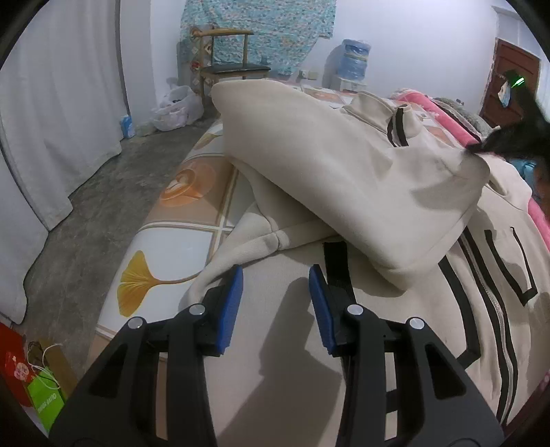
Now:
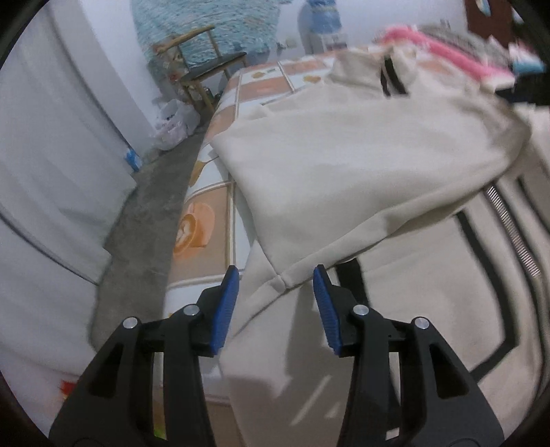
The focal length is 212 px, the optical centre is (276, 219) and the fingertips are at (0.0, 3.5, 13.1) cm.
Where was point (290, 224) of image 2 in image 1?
[291, 196]
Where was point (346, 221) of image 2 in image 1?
[335, 214]
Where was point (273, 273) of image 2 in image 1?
[269, 229]
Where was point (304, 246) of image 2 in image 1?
[301, 215]
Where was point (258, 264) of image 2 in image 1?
[254, 220]
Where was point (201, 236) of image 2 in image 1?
[198, 189]
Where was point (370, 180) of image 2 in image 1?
[355, 193]
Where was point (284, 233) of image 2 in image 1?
[285, 200]
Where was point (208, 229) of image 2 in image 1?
[207, 185]
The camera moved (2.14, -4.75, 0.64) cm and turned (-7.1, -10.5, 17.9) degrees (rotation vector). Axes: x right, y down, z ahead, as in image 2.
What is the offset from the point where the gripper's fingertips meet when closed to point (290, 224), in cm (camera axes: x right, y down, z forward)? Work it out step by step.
Match in image 1: (291, 196)
Lens distortion: small
Without the rotation = (291, 196) rotated by (7.1, 10.5, -17.9) degrees = (319, 158)
Parallax in y = 158 − 224 = -66 px
Pixels from centre = 158 − 219 = -61 px
Depth = (focal length × move down − pixels from centre × move ahead) / parallax = (212 × (-4.75) − (-61) × 0.64) / (-66) = (-1007 − (-39.04)) / (-66) = -967.96 / (-66) = 14.7 cm
Right of the camera = (x − centre x) × depth / focal length = (290 − 276) × 14.7 / 212 = 1.0 cm
Down from the camera = (y − centre y) × depth / focal length = (224 − 219) × 14.7 / 212 = 0.3 cm
Offset = (right, down, depth) − fingertips = (1.0, 0.3, 14.7) − (0.0, 3.5, 13.1) = (1.0, -3.2, 1.6) cm
Would the fingertips close on that exact spot? no
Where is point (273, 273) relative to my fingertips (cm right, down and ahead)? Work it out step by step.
Match in image 1: (269, 229)
Lens distortion: small
Without the rotation = (269, 229) rotated by (7.1, 10.5, -17.9) degrees = (307, 199)
Parallax in y = 199 − 273 = -74 px
Pixels from centre = 199 − 219 = -20 px
Depth = (focal length × move down − pixels from centre × move ahead) / parallax = (212 × (-4.75) − (-20) × 0.64) / (-74) = (-1007 − (-12.8)) / (-74) = -994.2 / (-74) = 13.4 cm
Right of the camera = (x − centre x) × depth / focal length = (273 − 276) × 13.4 / 212 = -0.2 cm
Down from the camera = (y − centre y) × depth / focal length = (273 − 219) × 13.4 / 212 = 3.4 cm
Offset = (right, down, depth) − fingertips = (-0.2, 3.4, 13.4) − (0.0, 3.5, 13.1) = (-0.2, -0.1, 0.3) cm
Would the fingertips close on that exact spot? yes
